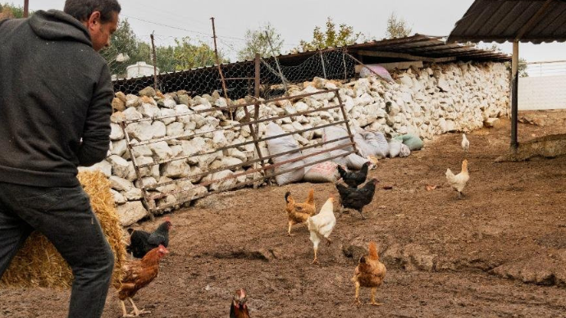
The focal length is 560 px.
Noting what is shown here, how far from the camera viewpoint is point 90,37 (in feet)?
9.36

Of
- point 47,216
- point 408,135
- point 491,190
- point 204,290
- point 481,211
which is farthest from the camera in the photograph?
point 408,135

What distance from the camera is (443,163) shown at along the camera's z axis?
12.3 metres

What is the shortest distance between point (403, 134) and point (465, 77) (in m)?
5.08

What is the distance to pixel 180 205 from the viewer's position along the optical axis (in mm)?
9778

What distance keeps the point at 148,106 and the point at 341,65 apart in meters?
6.30

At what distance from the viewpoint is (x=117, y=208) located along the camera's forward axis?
29.6 feet

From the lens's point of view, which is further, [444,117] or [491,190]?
[444,117]

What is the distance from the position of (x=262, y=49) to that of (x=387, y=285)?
65.8 feet

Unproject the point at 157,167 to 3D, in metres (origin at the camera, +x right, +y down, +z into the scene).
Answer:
(-2.24, 0.15, 10.03)

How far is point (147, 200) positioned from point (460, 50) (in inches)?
446

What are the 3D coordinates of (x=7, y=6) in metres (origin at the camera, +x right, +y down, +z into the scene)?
(-17.16, -9.55, 35.08)

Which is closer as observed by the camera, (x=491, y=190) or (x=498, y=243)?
(x=498, y=243)

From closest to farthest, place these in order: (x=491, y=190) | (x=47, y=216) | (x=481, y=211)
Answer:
(x=47, y=216)
(x=481, y=211)
(x=491, y=190)

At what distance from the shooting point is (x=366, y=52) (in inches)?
592

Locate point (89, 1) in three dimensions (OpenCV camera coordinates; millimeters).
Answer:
(-969, -789, 2808)

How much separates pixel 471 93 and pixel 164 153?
11.9 metres

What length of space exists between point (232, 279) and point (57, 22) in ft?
12.3

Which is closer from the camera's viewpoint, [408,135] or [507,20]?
[507,20]

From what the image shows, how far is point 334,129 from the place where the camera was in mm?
12707

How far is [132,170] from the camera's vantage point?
9.69 metres

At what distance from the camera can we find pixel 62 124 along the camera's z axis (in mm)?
2651

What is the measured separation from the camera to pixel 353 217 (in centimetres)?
802
